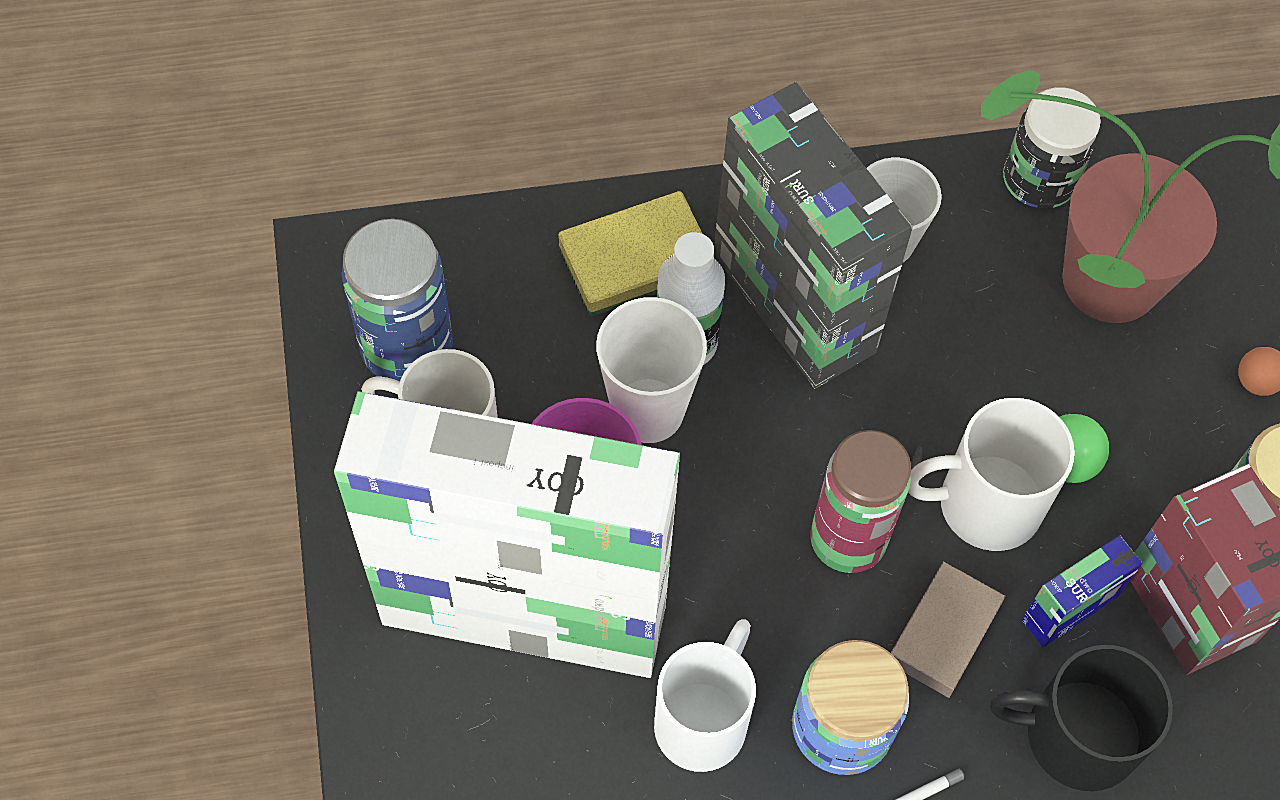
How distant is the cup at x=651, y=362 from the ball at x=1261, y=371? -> A straight line from the ball at x=1261, y=371 to the cup at x=651, y=362 would be 0.49 m long.
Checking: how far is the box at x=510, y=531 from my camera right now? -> The box at x=510, y=531 lies at roughly 1.21 m from the camera.
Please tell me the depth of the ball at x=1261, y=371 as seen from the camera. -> The distance from the camera to the ball at x=1261, y=371 is 1.52 m.
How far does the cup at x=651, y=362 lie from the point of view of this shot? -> From the look of it, the cup at x=651, y=362 is 1.52 m from the camera.
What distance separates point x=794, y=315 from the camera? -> Seen from the camera, point x=794, y=315 lies at a depth of 1.50 m.
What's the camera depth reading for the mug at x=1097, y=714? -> The mug at x=1097, y=714 appears at a camera distance of 1.42 m.
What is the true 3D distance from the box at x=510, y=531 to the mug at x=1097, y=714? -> Between the box at x=510, y=531 and the mug at x=1097, y=714, the distance is 0.50 m.
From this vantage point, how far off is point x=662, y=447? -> Point x=662, y=447 appears at a camera distance of 1.52 m.
